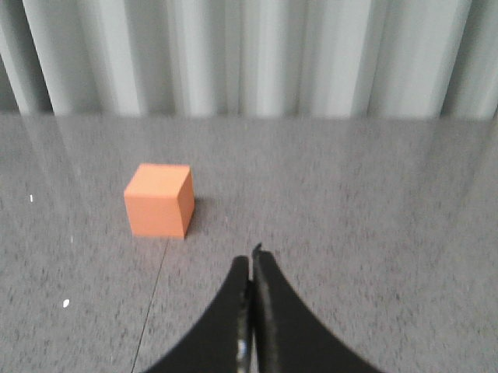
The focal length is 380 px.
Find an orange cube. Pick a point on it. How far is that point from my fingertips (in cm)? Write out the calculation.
Where the fingertips would meet: at (256, 282), depth: about 11.7 cm
Orange cube: at (159, 200), depth: about 41.0 cm
Ahead = object depth - fingertip depth = 41.0 - 11.7 = 29.3 cm
Right of the fingertips: about -9.6 cm
Down from the fingertips: about -0.8 cm
Straight-line distance = sqrt(ahead^2 + right^2 + down^2) = sqrt(29.3^2 + (-9.6)^2 + (-0.8)^2) = 30.8 cm
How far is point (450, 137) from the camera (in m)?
0.651
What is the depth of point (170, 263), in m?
0.409
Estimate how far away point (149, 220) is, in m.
0.429
